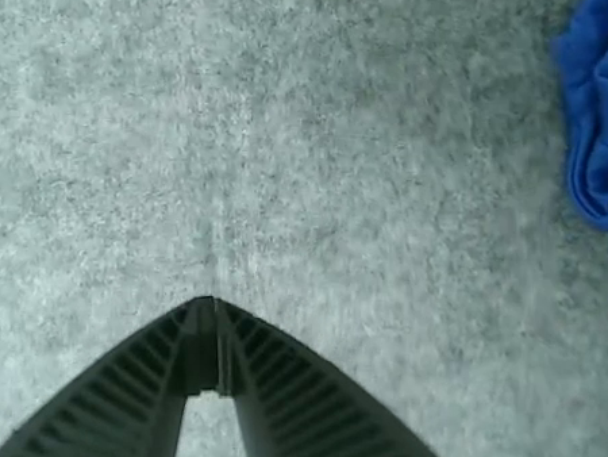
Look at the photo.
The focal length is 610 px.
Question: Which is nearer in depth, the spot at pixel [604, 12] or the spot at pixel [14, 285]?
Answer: the spot at pixel [604, 12]

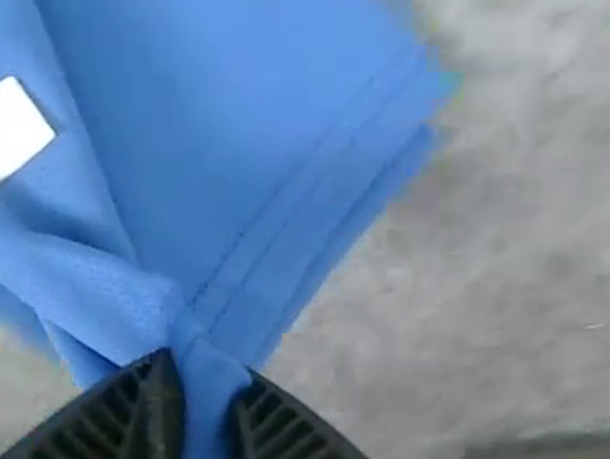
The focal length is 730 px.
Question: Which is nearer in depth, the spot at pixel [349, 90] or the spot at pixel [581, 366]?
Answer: the spot at pixel [349, 90]

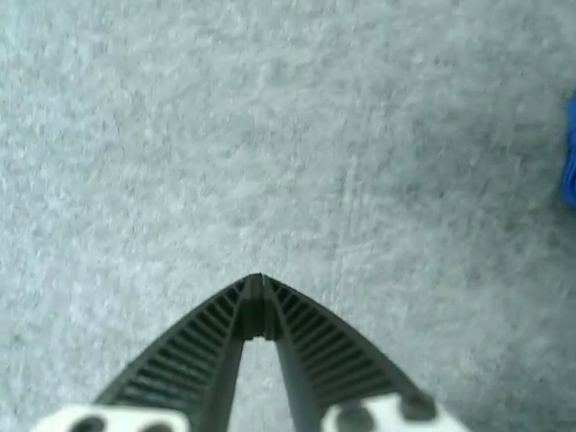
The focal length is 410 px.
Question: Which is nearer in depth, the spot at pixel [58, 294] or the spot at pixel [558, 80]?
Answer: the spot at pixel [558, 80]

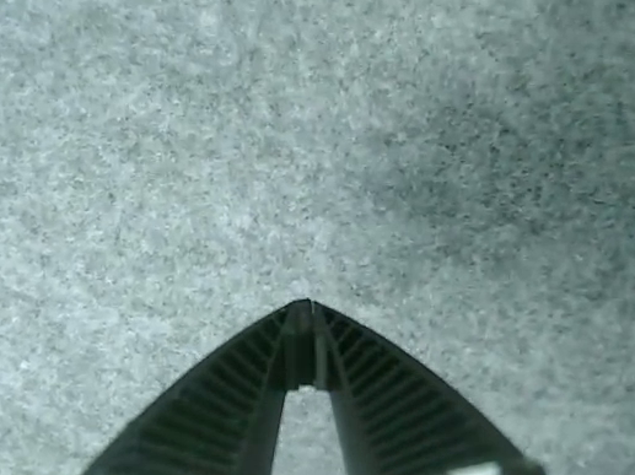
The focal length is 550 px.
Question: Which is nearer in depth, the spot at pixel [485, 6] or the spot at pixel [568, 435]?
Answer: the spot at pixel [485, 6]

